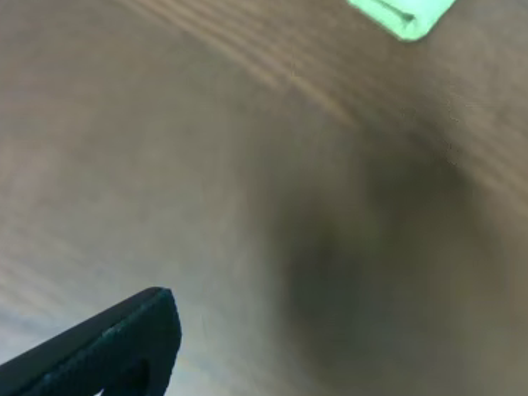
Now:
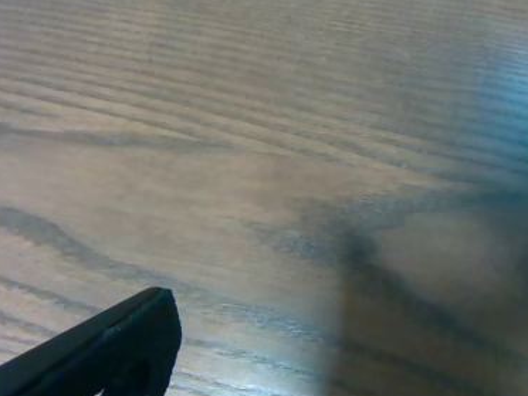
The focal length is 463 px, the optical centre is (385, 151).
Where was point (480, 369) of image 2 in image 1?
out of view
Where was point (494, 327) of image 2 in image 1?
out of view
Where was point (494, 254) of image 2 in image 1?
out of view
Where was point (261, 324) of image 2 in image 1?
out of view
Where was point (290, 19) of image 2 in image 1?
[193, 209]
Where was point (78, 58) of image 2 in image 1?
out of view
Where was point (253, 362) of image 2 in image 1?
out of view
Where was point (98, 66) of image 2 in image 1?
out of view
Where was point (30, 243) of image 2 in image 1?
out of view
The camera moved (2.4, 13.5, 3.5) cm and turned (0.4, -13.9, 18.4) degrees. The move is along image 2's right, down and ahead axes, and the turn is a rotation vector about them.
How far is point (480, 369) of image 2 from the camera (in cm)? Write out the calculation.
Match in image 1: out of view, so can't triangulate
Depth by eye ≈ 18.3 cm
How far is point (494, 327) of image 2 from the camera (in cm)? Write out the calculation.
Match in image 1: out of view, so can't triangulate
Depth by eye ≈ 18.9 cm
